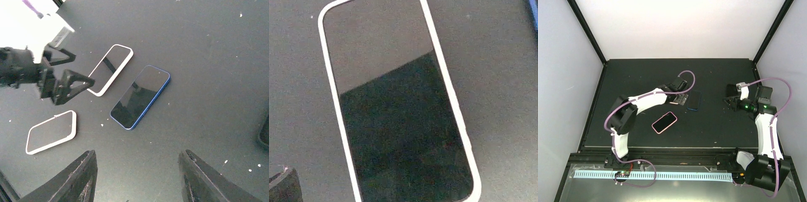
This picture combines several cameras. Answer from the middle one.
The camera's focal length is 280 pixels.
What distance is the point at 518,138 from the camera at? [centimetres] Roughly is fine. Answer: 16
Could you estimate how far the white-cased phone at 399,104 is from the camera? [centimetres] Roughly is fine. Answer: 17
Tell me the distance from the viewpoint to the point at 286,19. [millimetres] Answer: 211
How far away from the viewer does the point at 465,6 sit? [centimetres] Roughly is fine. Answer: 18
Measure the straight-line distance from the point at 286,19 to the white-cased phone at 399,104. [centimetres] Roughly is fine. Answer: 11
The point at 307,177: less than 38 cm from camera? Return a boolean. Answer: true
